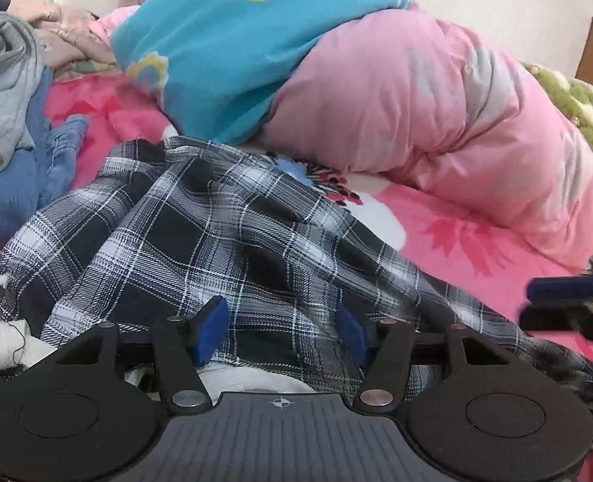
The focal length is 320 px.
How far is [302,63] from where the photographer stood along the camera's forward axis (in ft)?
0.850

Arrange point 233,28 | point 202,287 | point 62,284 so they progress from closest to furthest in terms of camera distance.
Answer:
point 62,284
point 202,287
point 233,28

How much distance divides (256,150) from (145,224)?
17.3cm

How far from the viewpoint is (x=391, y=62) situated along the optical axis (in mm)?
262

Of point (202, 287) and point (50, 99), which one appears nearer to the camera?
point (202, 287)

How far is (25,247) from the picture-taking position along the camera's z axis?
0.106 meters

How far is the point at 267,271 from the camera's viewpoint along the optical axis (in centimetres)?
17.2

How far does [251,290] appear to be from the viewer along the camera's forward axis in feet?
0.537

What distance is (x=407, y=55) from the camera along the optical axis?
266 mm

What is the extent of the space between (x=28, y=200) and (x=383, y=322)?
17.4 cm

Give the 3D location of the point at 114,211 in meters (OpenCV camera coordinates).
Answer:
(-0.104, -0.016, 0.159)

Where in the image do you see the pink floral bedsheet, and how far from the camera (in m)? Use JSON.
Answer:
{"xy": [472, 246], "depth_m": 0.318}

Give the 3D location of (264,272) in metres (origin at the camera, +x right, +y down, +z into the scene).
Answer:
(-0.017, 0.017, 0.172)

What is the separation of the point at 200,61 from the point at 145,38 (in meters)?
0.102

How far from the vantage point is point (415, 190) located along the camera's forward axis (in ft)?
1.150

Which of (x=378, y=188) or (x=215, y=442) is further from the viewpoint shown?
(x=378, y=188)

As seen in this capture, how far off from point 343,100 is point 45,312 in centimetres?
27.2

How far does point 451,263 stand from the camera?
0.911ft
